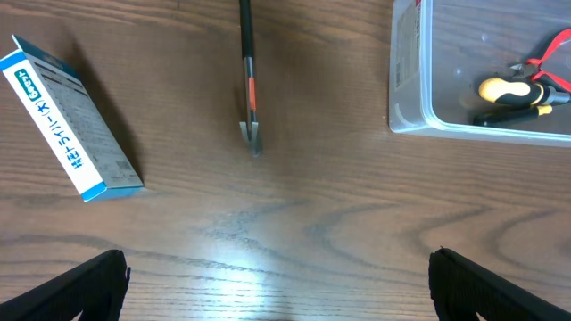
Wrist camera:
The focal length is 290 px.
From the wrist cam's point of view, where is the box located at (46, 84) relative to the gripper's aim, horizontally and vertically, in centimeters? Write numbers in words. Left: twenty centimetres / up: three centimetres
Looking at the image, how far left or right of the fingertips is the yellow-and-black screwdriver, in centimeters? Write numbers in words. Right: twenty-eight centimetres
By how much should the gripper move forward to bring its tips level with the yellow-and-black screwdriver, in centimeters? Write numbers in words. Twenty-five centimetres
